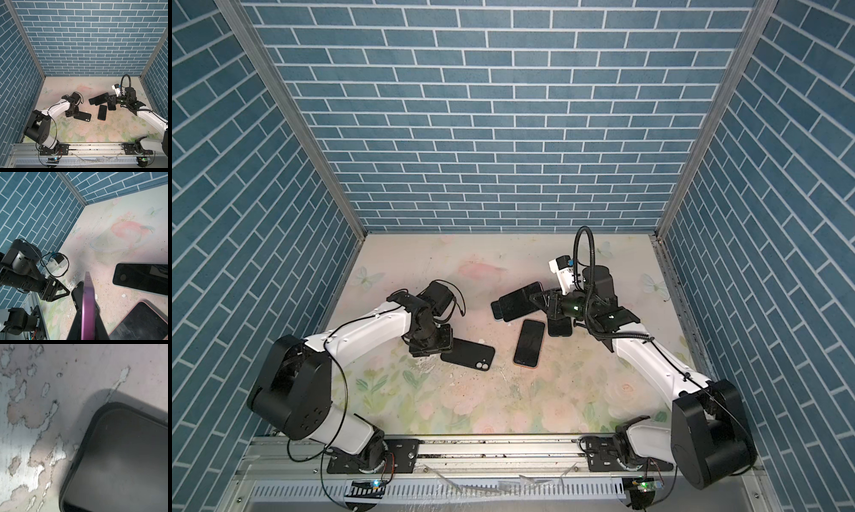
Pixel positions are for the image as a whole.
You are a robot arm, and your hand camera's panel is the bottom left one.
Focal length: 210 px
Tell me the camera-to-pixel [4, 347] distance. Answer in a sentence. Measured from the camera, pixel [4, 347] is 0.103 m away.
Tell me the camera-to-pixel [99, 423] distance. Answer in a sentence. Measured from the camera, pixel [99, 423] is 0.119 m away.
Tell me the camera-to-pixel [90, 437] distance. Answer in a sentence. Measured from the camera, pixel [90, 437] is 0.121 m away.
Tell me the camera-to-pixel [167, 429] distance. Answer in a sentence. Measured from the camera, pixel [167, 429] is 0.125 m away.
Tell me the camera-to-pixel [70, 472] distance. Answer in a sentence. Measured from the camera, pixel [70, 472] is 0.127 m away.
